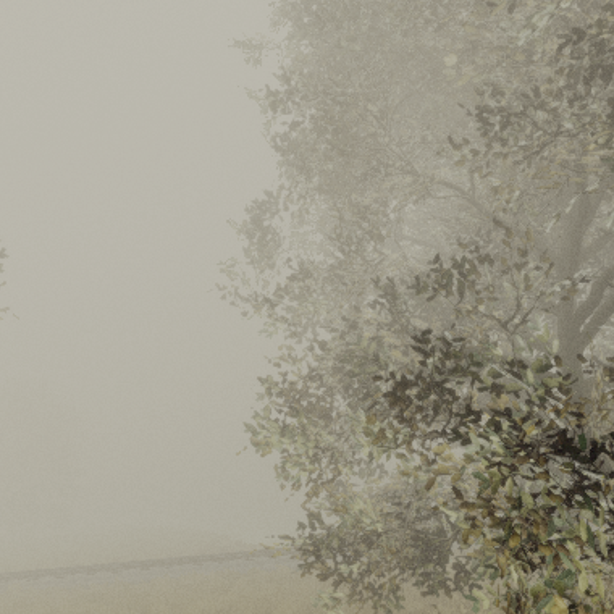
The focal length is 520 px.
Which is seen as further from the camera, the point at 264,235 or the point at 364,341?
the point at 264,235

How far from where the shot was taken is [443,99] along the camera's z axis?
38.0ft

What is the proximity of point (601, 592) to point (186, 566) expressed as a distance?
2331 centimetres

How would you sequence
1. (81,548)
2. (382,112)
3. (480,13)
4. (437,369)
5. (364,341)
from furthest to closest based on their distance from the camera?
(81,548), (382,112), (364,341), (480,13), (437,369)

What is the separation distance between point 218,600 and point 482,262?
15277mm

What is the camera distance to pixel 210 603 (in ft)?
52.2

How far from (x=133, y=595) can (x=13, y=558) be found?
2313cm

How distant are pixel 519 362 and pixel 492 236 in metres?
6.48

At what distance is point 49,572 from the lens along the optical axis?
22632 mm

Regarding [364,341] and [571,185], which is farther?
[571,185]

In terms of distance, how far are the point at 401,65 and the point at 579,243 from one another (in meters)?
5.14

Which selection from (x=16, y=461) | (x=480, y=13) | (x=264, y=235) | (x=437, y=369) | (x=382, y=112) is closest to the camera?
(x=437, y=369)

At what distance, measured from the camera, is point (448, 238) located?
1441 cm

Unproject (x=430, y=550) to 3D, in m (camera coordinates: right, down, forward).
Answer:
(2.31, 4.69, 10.41)

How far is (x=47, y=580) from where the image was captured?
21.9 m

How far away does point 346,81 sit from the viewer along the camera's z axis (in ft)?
33.8

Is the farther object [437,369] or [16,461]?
[16,461]

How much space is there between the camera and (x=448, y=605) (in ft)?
48.8
